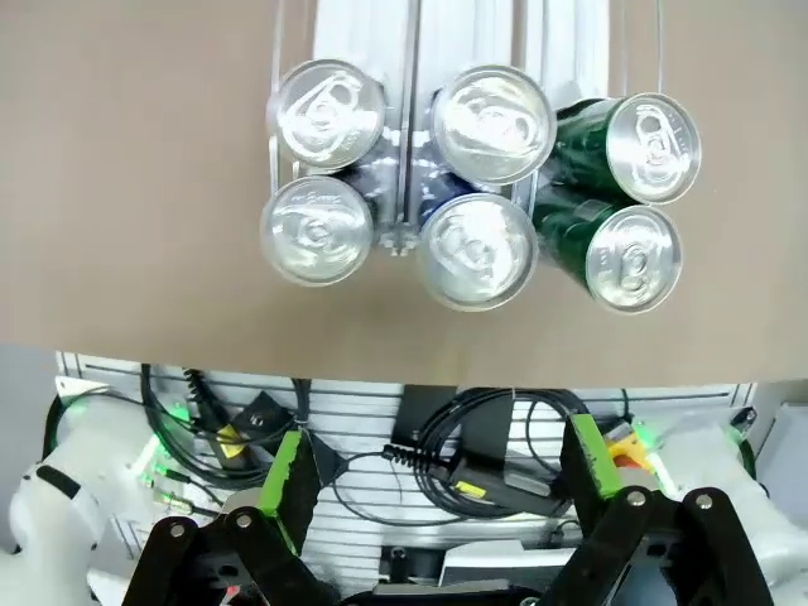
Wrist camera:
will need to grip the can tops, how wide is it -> 5.1cm or so.
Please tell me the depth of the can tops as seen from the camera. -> 19.1cm, roughly.
